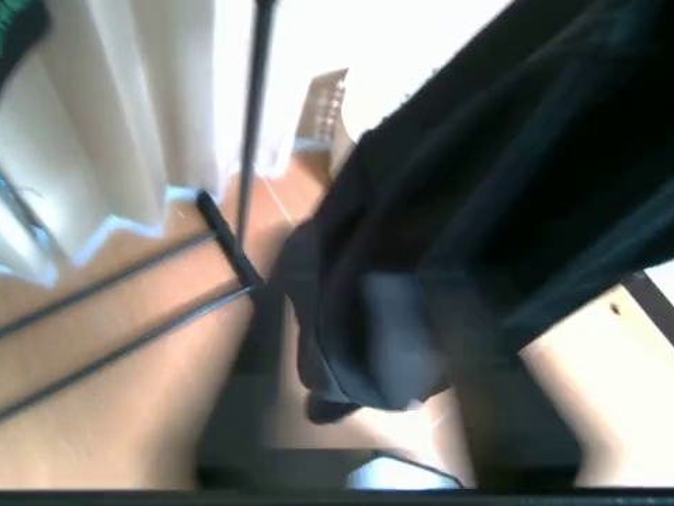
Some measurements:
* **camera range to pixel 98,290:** 109.9cm
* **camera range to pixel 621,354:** 137.4cm
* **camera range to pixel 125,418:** 99.4cm
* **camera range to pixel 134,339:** 106.6cm
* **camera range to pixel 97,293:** 109.5cm
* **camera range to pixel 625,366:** 135.9cm
